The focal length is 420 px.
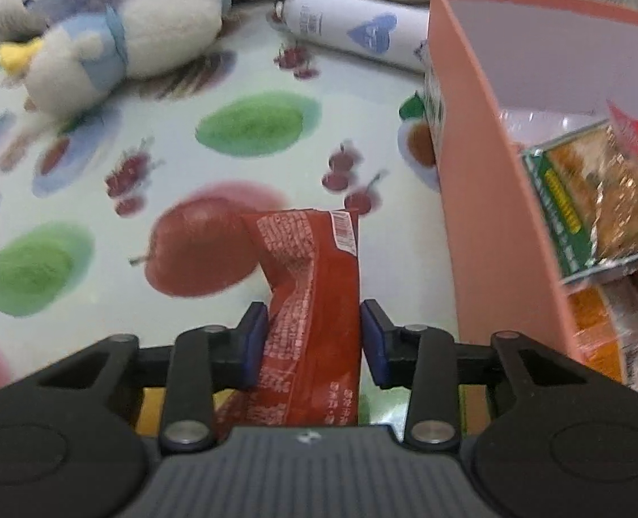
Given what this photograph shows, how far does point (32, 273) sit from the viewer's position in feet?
0.86

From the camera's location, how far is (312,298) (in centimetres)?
13.8

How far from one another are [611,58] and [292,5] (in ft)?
1.08

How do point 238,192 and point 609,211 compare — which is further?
point 238,192

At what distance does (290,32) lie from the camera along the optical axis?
43.3 centimetres

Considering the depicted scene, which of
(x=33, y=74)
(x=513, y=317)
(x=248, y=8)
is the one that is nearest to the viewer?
(x=513, y=317)

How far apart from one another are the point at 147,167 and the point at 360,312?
0.847ft

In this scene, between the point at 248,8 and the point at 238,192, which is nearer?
the point at 238,192

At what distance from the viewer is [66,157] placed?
0.34 metres

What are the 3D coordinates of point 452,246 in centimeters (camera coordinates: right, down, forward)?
(8.0, -0.6, 24.4)

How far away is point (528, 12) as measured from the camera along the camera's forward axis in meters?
0.26

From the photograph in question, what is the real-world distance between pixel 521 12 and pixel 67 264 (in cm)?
39.3

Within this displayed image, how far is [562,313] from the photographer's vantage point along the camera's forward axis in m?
0.10

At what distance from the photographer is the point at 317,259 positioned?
0.15 m

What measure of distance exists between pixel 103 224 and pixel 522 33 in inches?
14.19

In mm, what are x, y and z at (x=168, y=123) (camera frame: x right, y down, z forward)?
(-138, -121, 353)

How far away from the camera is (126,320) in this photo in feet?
0.79

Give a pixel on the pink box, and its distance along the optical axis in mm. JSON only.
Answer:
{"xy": [468, 177], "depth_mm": 200}
